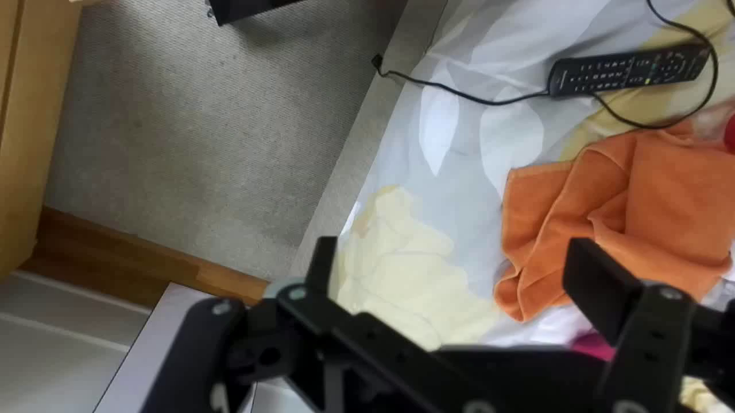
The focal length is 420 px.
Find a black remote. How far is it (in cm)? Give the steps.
Position in the image: (672, 65)
Edges: (549, 79), (706, 60)
Size in the image = sqrt((706 - 549)**2 + (79 - 60)**2) = 158 px
Actual size ~ 21.0 cm
Distance from the camera = focal length * actual size / size in the image = 420 * 21.0 / 158 = 55.8 cm
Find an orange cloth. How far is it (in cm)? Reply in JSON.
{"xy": [639, 197], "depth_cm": 58.3}
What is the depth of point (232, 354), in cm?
10.0
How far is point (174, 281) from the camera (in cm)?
136.9
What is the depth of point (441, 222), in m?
0.624
